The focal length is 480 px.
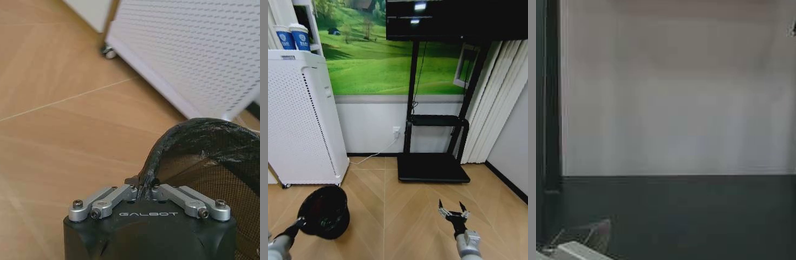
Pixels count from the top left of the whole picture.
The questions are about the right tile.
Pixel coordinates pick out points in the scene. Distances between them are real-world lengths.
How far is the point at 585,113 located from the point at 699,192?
11.55 inches

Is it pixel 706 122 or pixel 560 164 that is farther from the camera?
pixel 706 122

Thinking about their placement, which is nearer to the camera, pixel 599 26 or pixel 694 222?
pixel 694 222

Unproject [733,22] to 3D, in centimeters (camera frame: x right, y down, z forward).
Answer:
(14.7, -23.0, 102.2)

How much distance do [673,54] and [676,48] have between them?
0.55 inches

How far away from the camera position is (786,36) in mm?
1043

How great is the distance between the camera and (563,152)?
1.049 m

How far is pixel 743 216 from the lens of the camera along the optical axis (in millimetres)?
860

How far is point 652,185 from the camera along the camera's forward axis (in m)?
0.992

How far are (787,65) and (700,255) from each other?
1.711ft

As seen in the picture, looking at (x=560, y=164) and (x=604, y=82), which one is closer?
(x=560, y=164)

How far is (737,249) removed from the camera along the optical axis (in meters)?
0.746

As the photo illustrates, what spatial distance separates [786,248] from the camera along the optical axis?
0.747 metres

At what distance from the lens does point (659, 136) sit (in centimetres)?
106.5

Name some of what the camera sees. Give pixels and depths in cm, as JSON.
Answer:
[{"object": "black stand", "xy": [682, 68], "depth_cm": 103.5}]

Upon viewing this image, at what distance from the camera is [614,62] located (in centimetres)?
101.4

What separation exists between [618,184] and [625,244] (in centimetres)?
25.1

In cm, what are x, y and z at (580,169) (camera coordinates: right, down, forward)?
(-18.1, 8.5, 105.9)
